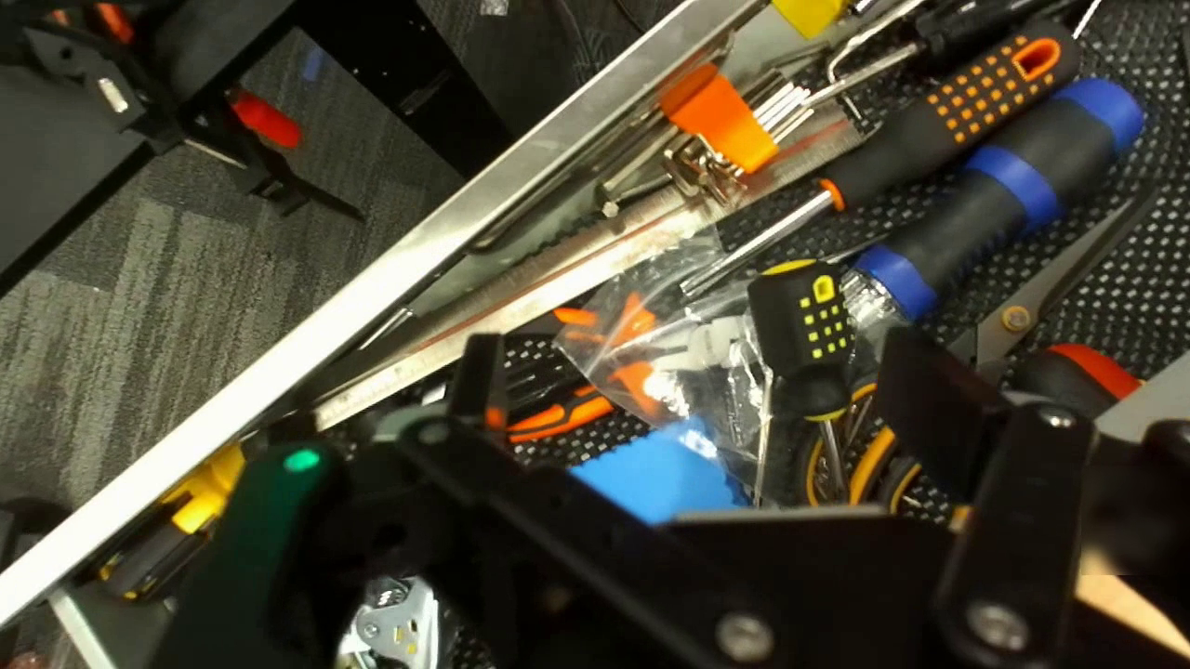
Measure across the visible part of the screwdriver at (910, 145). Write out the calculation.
Actual size ≈ 19.7 cm
Edges: (687, 294), (1072, 38)
Size in pixels = √((1072 − 687)² + (294 − 38)²) = 462 px
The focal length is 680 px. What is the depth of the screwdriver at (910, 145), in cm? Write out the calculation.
Depth = focal length × actual size / size in pixels = 680 × 19.7 / 462 = 29.0 cm
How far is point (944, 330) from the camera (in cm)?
30.1
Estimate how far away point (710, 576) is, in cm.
7.2
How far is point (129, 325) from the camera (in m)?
1.074
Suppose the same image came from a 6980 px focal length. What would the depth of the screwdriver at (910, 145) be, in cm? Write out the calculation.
Depth = focal length × actual size / size in pixels = 6980 × 19.7 / 462 = 297.6 cm
